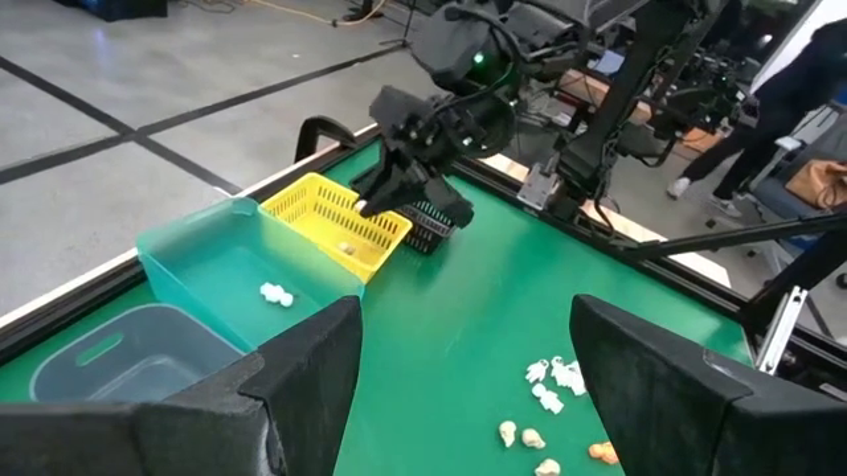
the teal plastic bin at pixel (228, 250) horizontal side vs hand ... left
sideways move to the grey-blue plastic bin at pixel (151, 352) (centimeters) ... left by 25
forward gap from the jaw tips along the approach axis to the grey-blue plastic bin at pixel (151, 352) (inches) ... 8
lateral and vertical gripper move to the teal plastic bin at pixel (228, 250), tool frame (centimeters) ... left by 24 / down by 12
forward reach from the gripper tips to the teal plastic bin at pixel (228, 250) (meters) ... 0.36
